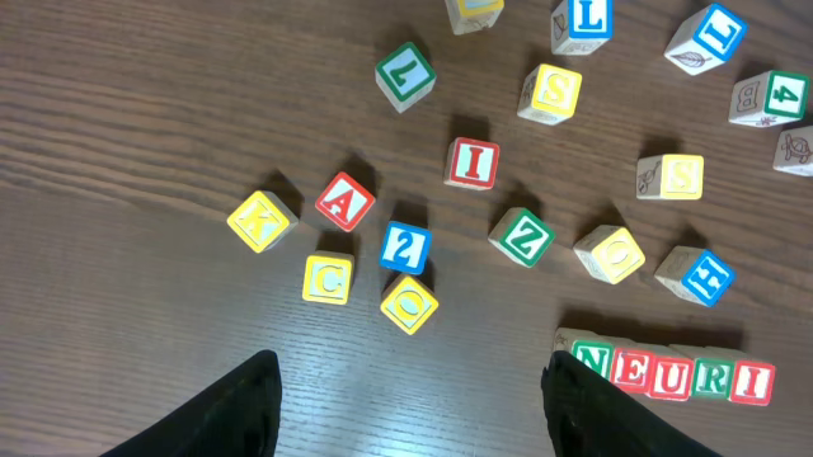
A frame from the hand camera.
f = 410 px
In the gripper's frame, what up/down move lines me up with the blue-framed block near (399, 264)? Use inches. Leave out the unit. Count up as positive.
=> -2.7
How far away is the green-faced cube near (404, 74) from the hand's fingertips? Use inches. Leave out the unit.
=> 8.6
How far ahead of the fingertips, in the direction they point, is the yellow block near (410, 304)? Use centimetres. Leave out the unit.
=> 15.5
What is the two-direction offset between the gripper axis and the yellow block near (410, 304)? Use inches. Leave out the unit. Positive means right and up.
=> [0.1, -3.7]
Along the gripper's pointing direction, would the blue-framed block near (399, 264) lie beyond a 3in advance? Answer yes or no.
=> Yes.
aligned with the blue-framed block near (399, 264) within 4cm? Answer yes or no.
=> No.
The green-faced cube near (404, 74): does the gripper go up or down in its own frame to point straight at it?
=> up
